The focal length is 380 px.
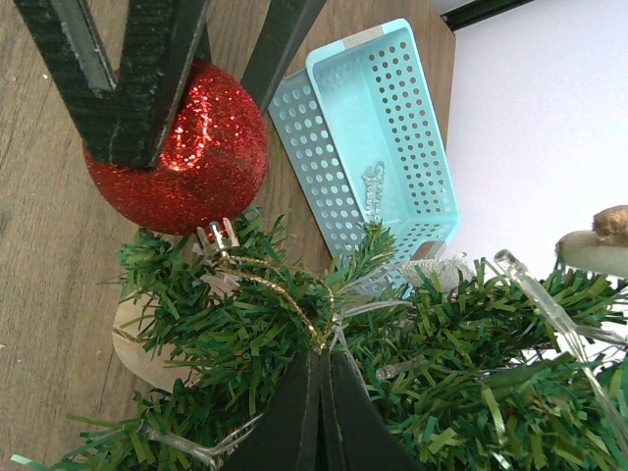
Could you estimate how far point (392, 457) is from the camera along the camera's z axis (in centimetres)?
5.1

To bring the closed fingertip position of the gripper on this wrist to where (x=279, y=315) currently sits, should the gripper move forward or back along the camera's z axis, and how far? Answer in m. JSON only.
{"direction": "forward", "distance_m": 0.022}

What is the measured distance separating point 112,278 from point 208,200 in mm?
249

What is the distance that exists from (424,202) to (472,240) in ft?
0.54

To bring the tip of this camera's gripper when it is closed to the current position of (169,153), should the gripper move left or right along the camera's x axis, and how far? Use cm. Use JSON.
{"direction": "left", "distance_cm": 3.5}

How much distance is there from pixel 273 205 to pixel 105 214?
0.17 meters

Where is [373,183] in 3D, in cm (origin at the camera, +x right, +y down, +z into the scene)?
(8.7, -7.3, 54.6)

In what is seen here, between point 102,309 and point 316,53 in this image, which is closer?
point 102,309

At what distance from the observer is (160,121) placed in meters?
0.08

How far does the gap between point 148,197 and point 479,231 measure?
2.237 feet

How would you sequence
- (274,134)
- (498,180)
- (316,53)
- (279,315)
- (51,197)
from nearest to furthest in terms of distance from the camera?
(279,315) → (51,197) → (316,53) → (274,134) → (498,180)

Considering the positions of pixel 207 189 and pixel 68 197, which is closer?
pixel 207 189

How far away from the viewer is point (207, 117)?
3.58 inches

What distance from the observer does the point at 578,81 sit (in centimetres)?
61.7

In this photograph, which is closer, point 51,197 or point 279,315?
point 279,315

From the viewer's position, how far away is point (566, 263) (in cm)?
10.8

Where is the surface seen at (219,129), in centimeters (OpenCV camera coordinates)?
(-2.2, -2.6, 9.2)

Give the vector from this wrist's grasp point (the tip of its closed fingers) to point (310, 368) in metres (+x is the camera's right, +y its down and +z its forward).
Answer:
(-0.002, -0.007, -0.015)

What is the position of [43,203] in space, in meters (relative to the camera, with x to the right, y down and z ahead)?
(-0.191, -0.023, 0.270)

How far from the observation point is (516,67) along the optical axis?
69.0 cm

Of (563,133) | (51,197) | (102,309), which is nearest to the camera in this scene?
(51,197)

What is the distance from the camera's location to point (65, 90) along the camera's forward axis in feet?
0.27

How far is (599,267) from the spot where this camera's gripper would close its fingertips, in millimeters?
77

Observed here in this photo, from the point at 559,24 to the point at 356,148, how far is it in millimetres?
458

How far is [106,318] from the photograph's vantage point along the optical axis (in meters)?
0.30

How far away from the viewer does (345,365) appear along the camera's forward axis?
81 millimetres

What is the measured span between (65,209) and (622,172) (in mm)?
699
